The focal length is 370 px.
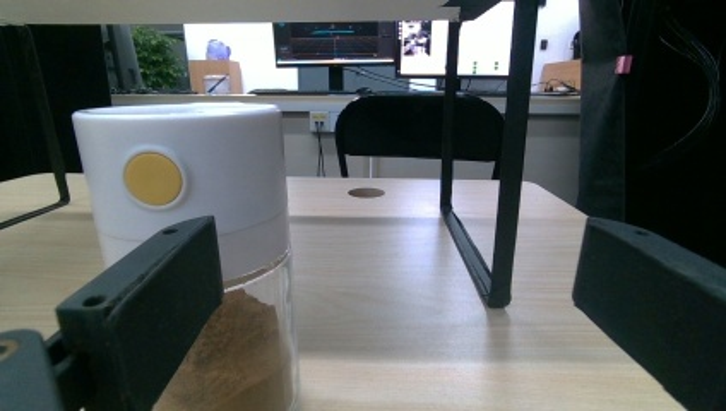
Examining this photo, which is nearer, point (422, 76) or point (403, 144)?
point (403, 144)

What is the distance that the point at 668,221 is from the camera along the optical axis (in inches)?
45.97

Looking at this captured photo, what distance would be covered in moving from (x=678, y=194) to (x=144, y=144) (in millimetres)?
1460

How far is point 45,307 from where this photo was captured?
23.9cm

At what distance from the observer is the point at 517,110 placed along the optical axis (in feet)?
0.677

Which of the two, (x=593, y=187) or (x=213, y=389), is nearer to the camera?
(x=213, y=389)

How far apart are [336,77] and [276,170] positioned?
6.356ft

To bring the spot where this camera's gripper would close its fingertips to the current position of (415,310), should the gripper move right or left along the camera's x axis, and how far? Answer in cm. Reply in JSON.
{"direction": "right", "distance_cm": 2.5}

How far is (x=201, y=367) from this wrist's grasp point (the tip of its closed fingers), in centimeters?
7.5

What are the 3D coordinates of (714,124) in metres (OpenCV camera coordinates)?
(1.003, -0.226, 1.051)

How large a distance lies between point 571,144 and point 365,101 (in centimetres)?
110.1

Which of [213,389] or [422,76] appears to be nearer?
[213,389]

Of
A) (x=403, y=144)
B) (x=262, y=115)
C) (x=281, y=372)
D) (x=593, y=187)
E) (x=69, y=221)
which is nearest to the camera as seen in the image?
(x=262, y=115)

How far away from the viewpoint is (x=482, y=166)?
4.820ft

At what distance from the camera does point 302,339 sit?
0.210 meters

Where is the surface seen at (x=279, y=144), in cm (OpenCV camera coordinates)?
(-2.7, -1.9, 12.1)

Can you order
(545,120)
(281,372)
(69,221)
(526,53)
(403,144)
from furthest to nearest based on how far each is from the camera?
(545,120) → (403,144) → (69,221) → (526,53) → (281,372)

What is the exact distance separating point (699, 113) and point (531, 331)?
1279 millimetres

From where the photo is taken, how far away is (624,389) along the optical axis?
17.3cm

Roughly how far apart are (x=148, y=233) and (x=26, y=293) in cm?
24.1

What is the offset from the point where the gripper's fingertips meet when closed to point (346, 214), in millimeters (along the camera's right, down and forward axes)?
(-26, 6, 303)

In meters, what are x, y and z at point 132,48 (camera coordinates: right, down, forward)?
(-1.227, -0.831, 1.976)

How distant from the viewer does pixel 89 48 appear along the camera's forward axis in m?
1.253

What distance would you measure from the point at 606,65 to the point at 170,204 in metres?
1.442

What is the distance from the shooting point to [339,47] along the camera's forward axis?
1.820 meters

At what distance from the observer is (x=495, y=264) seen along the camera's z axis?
0.229 m

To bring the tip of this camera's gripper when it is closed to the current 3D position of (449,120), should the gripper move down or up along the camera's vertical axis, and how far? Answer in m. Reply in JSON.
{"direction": "up", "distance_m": 0.096}
